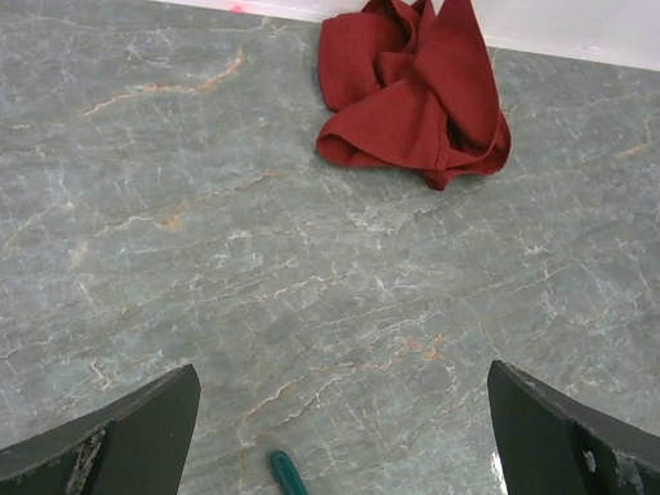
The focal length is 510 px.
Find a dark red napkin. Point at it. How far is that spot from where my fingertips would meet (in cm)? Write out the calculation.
Where the fingertips would meet: pixel (342, 377), depth ≈ 14.9 cm
Dark red napkin: pixel (408, 85), depth ≈ 52.1 cm
Ahead = object depth - fingertip depth = 52.1 - 14.9 = 37.2 cm
Right of the fingertips ≈ 6.4 cm
Down from the fingertips ≈ -25.4 cm
Straight-line distance = √(ahead² + right² + down²) = √(37.2² + 6.4² + (-25.4)²) = 45.5 cm
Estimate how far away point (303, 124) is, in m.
0.520
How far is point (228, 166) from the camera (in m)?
0.475
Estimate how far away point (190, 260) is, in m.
0.431
